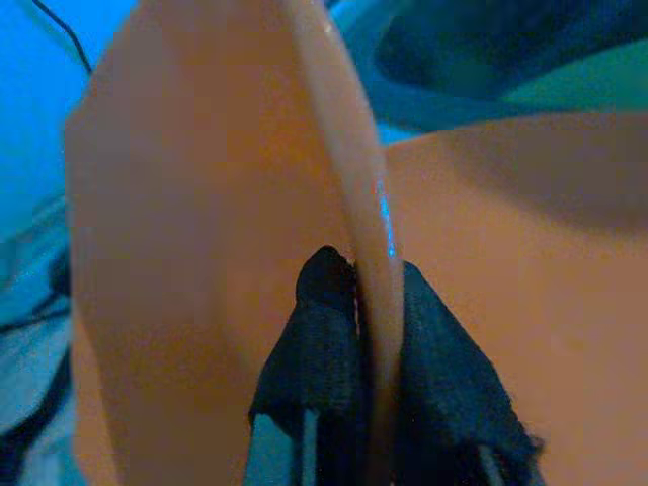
The depth of point (449, 344) is 6.2 centimetres.
The depth of point (324, 280) is 7.5 centimetres.
The depth of point (321, 274) is 7.7 centimetres.
The depth of point (21, 437) is 28.7 centimetres.
The depth of point (51, 289) is 40.3 centimetres.
The depth of point (397, 313) is 6.6 centimetres.
